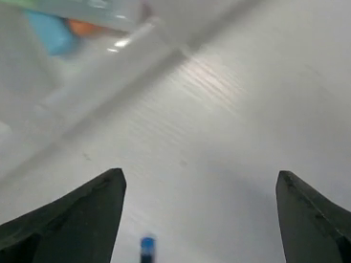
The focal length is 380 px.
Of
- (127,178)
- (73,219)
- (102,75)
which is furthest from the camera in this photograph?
(127,178)

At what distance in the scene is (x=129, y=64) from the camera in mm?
252

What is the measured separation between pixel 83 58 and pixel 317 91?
6.88 inches

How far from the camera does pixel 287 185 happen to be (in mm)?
124

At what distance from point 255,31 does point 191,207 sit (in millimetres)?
138

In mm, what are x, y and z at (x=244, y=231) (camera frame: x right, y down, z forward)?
(52, 75, 278)

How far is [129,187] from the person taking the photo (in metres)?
0.294

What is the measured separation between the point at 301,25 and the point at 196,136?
0.110 metres

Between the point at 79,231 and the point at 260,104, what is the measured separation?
0.191 m

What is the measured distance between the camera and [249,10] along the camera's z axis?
0.872ft

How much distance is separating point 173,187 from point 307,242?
194 millimetres

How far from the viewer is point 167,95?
28.3cm

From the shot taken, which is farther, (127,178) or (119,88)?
(127,178)

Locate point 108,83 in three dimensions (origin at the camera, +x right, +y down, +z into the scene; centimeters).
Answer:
(-4.4, -3.2, 25.8)

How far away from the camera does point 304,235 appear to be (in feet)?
0.329

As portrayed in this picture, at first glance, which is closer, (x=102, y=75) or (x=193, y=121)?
(x=102, y=75)

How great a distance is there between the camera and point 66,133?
11.88 inches

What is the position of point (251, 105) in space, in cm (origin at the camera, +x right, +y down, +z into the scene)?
(5.6, -1.9, 27.0)

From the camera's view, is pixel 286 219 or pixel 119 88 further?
pixel 119 88

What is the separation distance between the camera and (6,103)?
0.241 m

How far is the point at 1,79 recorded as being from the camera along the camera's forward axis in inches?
9.45

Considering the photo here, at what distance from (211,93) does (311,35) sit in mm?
82

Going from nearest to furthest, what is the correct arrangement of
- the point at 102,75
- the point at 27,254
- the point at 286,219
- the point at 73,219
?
the point at 27,254 → the point at 73,219 → the point at 286,219 → the point at 102,75
